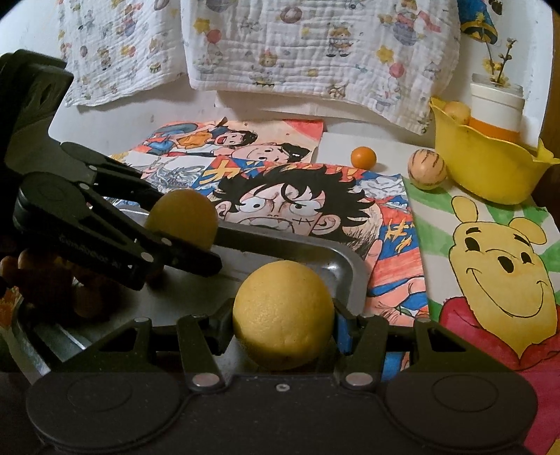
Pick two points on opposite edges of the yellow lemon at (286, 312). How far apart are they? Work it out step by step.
True size ≈ 4.6 cm
Opposite edges: (241, 343), (326, 287)
Apparent size = sqrt((326 - 241)^2 + (343 - 287)^2) = 102 px
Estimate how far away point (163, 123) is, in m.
0.53
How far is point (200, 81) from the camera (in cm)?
37.4
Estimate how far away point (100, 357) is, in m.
0.06
